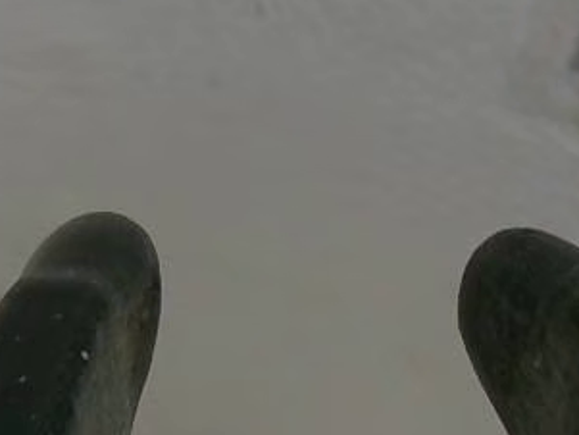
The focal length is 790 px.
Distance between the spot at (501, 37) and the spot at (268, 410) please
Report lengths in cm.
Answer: Around 17.0 cm, point to point.
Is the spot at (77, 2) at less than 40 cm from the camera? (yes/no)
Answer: yes
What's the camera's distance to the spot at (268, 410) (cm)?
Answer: Approximately 31.8 cm.
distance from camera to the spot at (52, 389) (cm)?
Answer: 6.3 cm.
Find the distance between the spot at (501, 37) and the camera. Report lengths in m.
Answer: 0.242 m or so.
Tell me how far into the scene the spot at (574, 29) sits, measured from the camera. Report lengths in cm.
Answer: Looks like 24.0 cm.
